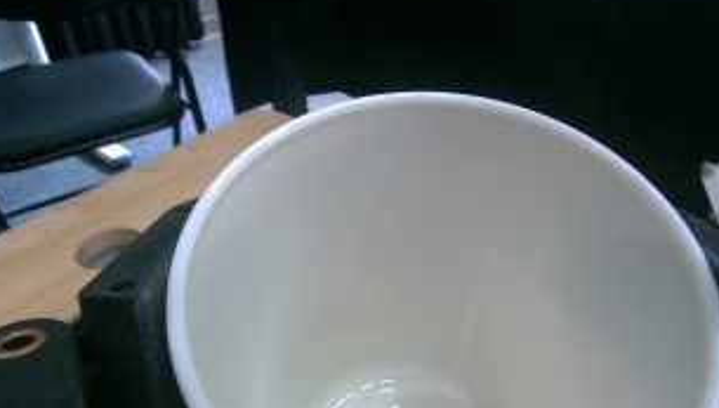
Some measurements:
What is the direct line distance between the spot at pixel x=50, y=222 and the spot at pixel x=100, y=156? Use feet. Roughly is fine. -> 4 feet
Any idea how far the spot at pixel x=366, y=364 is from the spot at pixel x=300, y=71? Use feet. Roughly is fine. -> 5 feet
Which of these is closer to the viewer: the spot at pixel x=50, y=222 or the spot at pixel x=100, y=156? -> The spot at pixel x=50, y=222
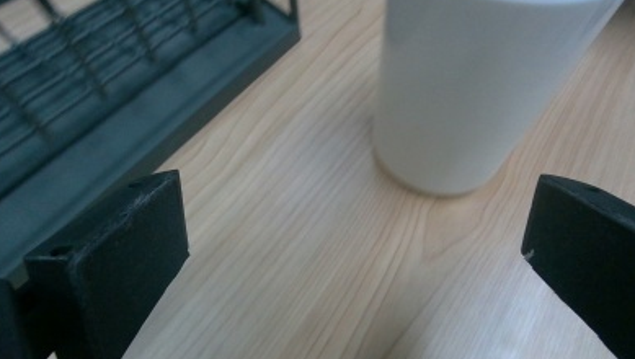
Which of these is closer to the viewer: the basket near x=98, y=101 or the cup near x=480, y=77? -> The cup
